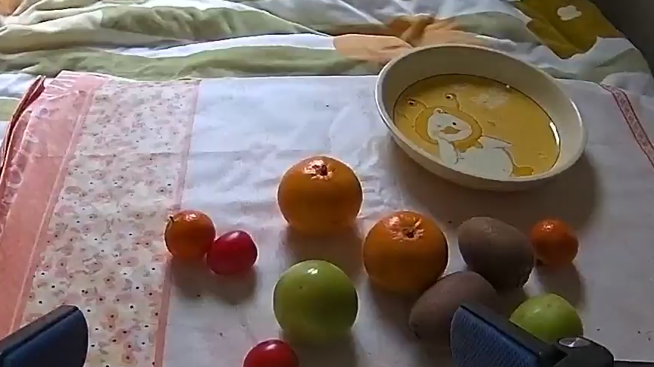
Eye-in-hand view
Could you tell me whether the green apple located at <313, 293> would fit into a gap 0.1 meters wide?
Yes

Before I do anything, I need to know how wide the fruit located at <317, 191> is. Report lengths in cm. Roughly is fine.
6 centimeters

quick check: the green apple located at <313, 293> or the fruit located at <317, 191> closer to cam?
The green apple

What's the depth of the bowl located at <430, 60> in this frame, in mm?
541 millimeters

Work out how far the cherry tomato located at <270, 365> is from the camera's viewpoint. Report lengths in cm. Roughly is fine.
32 centimeters

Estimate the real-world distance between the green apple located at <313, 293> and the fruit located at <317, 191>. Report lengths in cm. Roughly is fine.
9 centimeters

